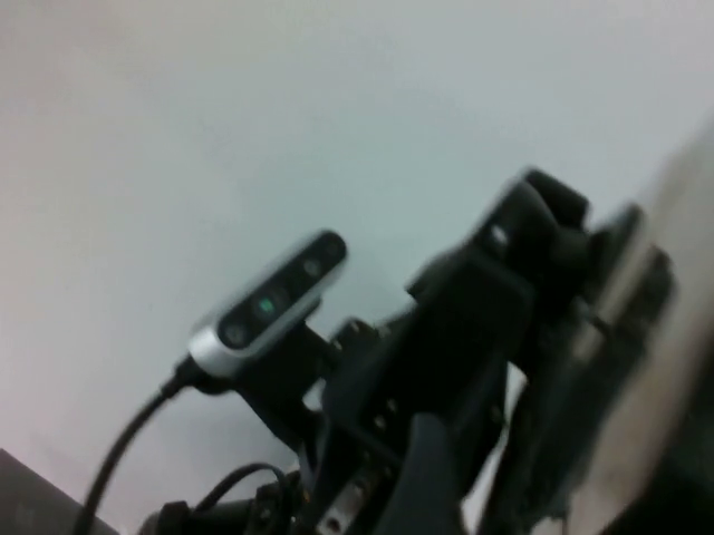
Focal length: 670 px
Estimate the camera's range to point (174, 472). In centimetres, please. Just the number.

74.1

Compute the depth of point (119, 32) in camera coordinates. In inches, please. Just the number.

24.3

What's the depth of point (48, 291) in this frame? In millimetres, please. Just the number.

721

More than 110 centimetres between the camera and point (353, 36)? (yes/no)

no

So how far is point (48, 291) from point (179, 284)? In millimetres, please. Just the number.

143

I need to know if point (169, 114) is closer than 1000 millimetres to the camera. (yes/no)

yes

